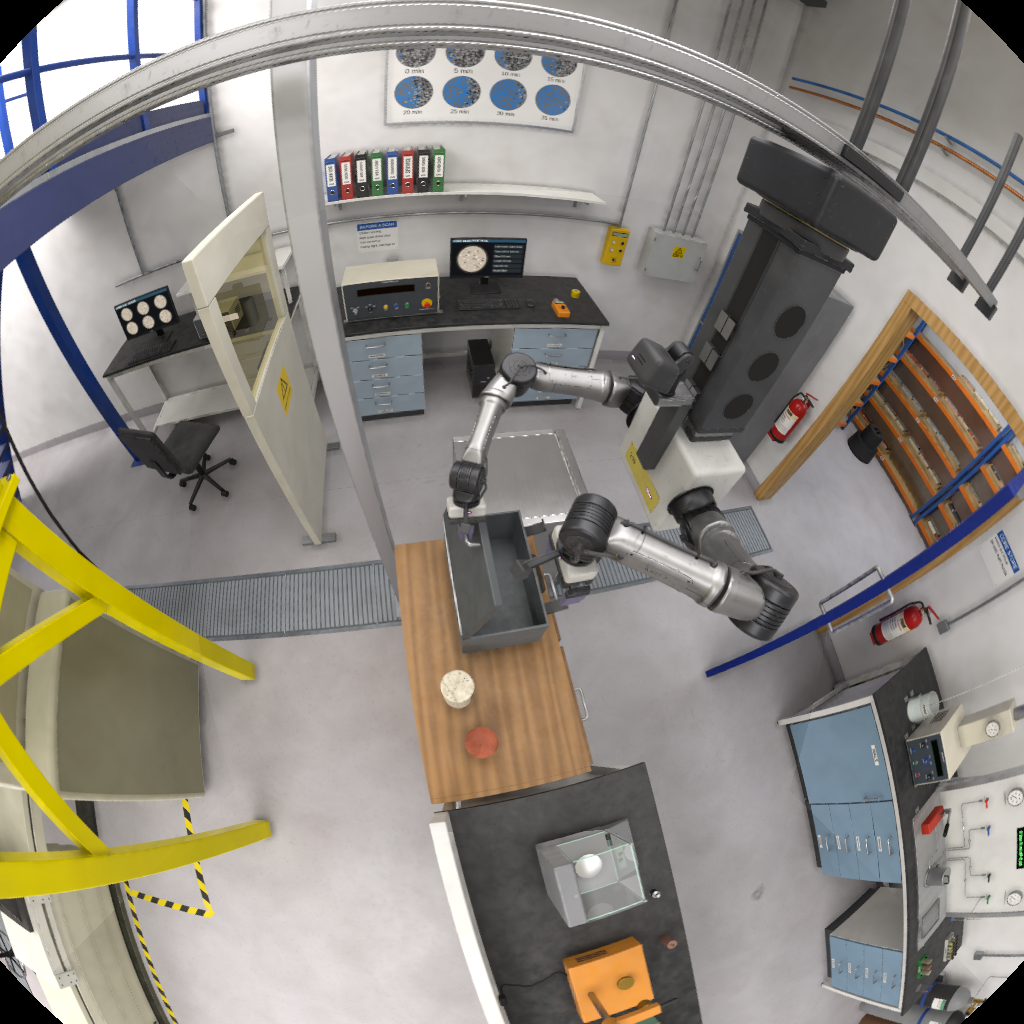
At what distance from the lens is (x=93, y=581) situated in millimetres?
833

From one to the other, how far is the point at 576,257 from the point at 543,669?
304.9 cm

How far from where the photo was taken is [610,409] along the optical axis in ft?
11.407

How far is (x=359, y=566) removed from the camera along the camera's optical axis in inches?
96.36

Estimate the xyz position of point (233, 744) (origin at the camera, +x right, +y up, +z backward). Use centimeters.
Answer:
(-161.6, -134.9, -172.6)

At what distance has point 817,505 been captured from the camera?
321.6 centimetres

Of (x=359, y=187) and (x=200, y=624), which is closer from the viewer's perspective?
(x=359, y=187)

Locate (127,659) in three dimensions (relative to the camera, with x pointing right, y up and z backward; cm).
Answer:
(-179.1, -68.7, -122.3)

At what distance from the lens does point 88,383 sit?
182.2 cm

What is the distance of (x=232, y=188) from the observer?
66.38 inches

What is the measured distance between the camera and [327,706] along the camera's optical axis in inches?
77.36

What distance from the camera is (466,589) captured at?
3.826 feet

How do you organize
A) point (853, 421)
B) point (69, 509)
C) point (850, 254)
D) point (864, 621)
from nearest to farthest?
point (850, 254) < point (864, 621) < point (69, 509) < point (853, 421)

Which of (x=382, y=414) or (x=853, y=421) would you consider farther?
(x=853, y=421)

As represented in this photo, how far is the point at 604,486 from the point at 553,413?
0.805m

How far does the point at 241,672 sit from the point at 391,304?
2.396 metres

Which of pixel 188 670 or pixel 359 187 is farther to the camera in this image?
pixel 359 187

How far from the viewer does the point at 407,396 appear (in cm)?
290.8

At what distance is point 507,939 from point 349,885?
118.9cm

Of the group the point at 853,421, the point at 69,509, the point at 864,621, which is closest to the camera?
the point at 864,621

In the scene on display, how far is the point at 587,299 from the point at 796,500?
2609mm

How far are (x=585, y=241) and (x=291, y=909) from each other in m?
4.935

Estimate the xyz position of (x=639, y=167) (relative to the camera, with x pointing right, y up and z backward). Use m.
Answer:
(0.954, 2.577, -2.203)
